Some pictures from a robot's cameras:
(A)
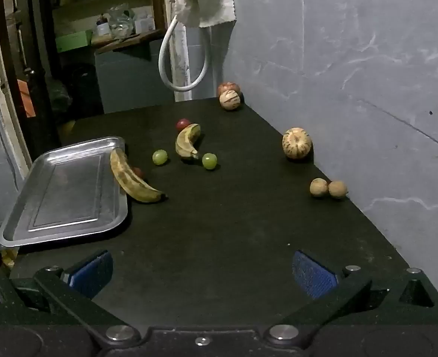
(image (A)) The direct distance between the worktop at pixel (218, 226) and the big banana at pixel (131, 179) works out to 5.6 inches.
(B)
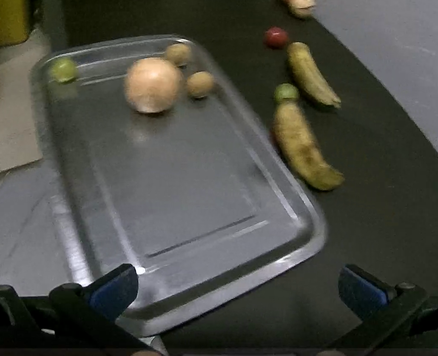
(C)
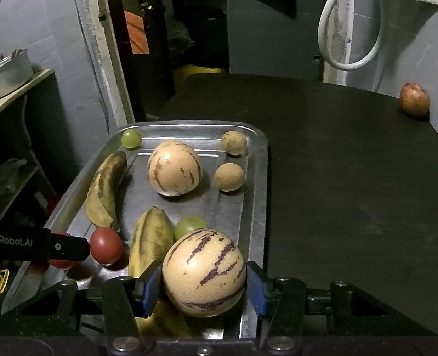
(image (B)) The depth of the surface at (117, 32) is 14.7 inches.
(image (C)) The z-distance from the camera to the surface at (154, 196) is 10.5 inches.
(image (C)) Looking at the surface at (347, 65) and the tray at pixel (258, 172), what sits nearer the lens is the tray at pixel (258, 172).
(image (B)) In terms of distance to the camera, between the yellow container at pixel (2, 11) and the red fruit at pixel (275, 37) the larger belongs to the yellow container.
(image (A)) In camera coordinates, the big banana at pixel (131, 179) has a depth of 15.1 inches.
